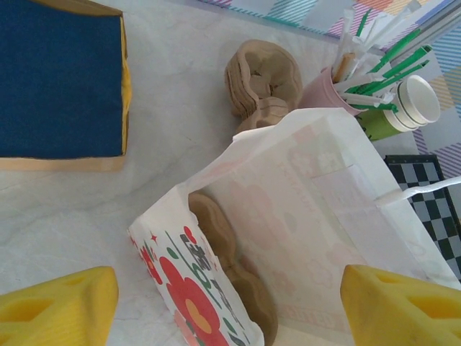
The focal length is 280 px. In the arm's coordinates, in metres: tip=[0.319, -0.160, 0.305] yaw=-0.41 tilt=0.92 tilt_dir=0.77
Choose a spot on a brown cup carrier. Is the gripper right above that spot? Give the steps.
Brown cup carrier: at (238, 267)
Going straight down, the gripper lands at: (118, 282)
Error right in the picture ≈ 0.137 m
Error up in the picture ≈ 0.018 m
Picture right, in the arm's axes = (cos(yaw), sin(yaw)) = (cos(-0.41), sin(-0.41)) = (0.917, -0.399)
Picture up, in the arm's axes = (-sin(yaw), cos(yaw)) = (0.399, 0.917)
Move = error right × picture right + error up × picture up = 0.137 × (0.917, -0.399) + 0.018 × (0.399, 0.917) = (0.133, -0.038) m
New position = tip + move = (0.319, -0.160) + (0.133, -0.038) = (0.452, -0.198) m
Length of the move = √(0.133² + (-0.038)²) = 0.138 m
Lined up (within 0.02 m)? 0.138 ≥ 0.02, so no
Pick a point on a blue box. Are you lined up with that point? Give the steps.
Blue box: at (61, 79)
Going straight down, the gripper lands at: (118, 282)
Error right in the picture ≈ -0.099 m
Error up in the picture ≈ 0.224 m
Picture right, in the arm's axes = (cos(yaw), sin(yaw)) = (cos(-0.41), sin(-0.41)) = (0.917, -0.399)
Picture up, in the arm's axes = (-sin(yaw), cos(yaw)) = (0.399, 0.917)
Move = error right × picture right + error up × picture up = -0.099 × (0.917, -0.399) + 0.224 × (0.399, 0.917) = (-0.001, 0.245) m
New position = tip + move = (0.319, -0.160) + (-0.001, 0.245) = (0.318, 0.085) m
Length of the move = √((-0.001)² + 0.245²) = 0.245 m
Lined up (within 0.02 m)? 0.245 ≥ 0.02, so no
